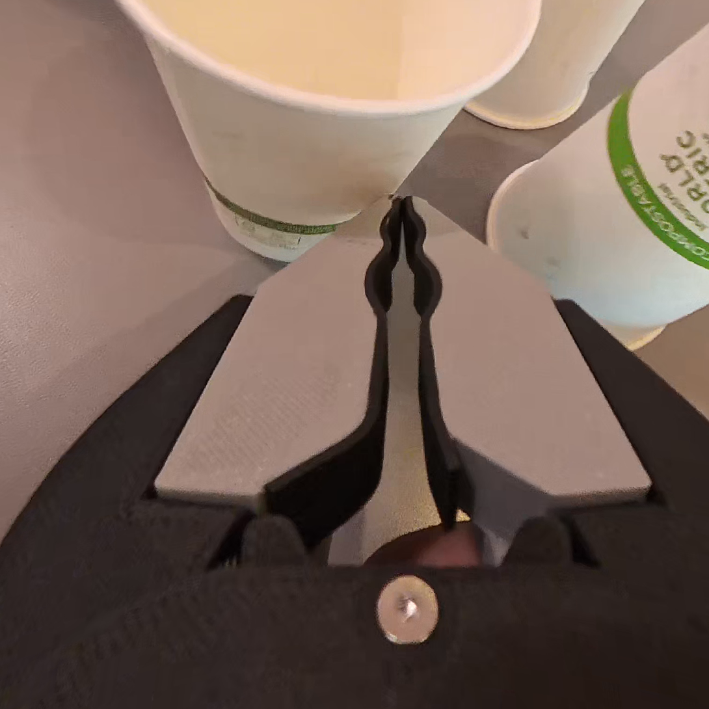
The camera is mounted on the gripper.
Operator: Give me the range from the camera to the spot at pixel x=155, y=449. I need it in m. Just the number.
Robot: 0.076
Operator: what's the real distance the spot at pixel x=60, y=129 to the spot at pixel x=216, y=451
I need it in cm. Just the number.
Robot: 16.6
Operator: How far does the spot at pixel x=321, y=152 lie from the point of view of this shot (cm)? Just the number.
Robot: 9.7
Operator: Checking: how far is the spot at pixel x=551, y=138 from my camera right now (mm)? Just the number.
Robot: 219
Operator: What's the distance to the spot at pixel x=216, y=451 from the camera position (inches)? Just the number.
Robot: 2.9
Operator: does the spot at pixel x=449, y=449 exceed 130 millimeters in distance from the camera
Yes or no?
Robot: no
